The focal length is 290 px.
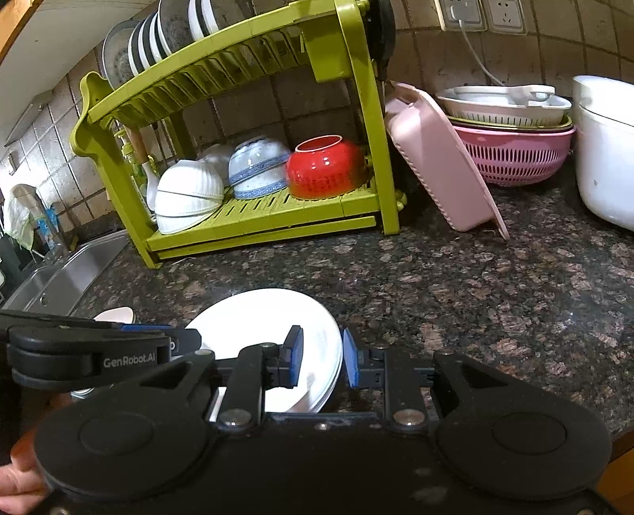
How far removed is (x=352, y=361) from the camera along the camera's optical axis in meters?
0.102

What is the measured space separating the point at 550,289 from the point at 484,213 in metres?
0.124

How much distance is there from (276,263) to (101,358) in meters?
0.305

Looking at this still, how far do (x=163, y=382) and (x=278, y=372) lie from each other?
37 mm

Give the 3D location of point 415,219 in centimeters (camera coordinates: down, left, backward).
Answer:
(-5.7, -12.6, -39.6)

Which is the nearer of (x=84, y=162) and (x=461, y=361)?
(x=461, y=361)

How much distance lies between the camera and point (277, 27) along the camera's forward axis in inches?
9.53

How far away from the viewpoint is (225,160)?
0.528 meters

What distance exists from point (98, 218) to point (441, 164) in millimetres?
1016

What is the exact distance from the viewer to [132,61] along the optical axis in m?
0.290

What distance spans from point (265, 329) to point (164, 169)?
0.627 m

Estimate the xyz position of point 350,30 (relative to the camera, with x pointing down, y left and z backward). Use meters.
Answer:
(-0.209, -0.023, -0.209)

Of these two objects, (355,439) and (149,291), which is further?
(149,291)

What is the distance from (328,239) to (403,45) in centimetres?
42.4

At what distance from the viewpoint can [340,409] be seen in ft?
0.672

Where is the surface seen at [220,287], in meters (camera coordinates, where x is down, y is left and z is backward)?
(0.037, 0.139, -0.376)

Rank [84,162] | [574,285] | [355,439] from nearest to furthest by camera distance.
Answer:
[355,439] → [574,285] → [84,162]

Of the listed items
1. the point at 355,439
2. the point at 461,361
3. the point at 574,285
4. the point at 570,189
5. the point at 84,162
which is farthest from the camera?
the point at 84,162

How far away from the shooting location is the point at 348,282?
325 mm

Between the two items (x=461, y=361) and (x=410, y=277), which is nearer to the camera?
(x=461, y=361)

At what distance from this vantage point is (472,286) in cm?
27.3

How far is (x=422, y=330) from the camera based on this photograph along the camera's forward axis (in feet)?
0.813

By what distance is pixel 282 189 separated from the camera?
1.493 feet
